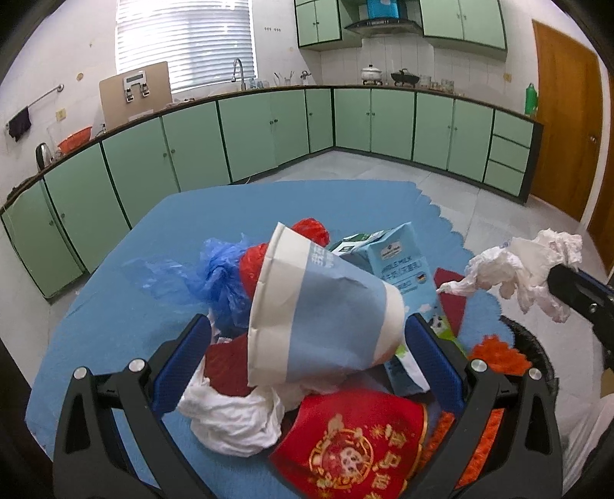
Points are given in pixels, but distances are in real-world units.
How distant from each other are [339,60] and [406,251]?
323.1 centimetres

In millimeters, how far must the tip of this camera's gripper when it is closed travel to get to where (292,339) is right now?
25

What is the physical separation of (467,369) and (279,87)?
2.203 meters

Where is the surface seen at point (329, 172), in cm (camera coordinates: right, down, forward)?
(17.0, -68.3, 194.2)

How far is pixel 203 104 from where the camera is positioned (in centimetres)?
127.3

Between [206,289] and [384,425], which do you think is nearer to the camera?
[384,425]

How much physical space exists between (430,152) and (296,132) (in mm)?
1261

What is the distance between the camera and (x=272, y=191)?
0.431m

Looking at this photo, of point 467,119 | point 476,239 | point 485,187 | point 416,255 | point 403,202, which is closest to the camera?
point 416,255

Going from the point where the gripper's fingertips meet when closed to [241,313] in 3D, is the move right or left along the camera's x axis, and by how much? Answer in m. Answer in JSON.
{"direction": "left", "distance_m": 0.051}

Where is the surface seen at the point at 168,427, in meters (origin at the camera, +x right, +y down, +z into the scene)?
(-0.111, 0.138, 0.123)

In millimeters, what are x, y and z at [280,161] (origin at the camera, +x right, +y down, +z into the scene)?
(-258, -818, 2027)

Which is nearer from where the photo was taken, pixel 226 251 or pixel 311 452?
pixel 311 452

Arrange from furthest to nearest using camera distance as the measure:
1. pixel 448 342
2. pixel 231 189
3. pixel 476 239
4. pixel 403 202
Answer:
pixel 476 239
pixel 231 189
pixel 403 202
pixel 448 342

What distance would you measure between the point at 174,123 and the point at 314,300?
5.384ft

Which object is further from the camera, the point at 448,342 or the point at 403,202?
the point at 403,202

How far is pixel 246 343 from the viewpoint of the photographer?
162 mm

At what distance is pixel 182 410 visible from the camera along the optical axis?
0.094m

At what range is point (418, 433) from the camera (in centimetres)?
9.7

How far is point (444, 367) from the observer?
70 mm

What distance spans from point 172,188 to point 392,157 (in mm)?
1975

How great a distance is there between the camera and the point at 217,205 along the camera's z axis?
40.6 centimetres

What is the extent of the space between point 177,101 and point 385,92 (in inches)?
70.63

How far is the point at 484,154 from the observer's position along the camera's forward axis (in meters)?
1.458

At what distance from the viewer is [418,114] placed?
1.680m

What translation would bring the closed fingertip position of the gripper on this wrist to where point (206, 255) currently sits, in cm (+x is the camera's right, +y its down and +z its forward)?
(-8.1, -3.2, 4.4)

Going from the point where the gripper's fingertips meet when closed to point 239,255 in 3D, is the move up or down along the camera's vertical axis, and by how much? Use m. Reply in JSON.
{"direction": "up", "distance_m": 0.032}
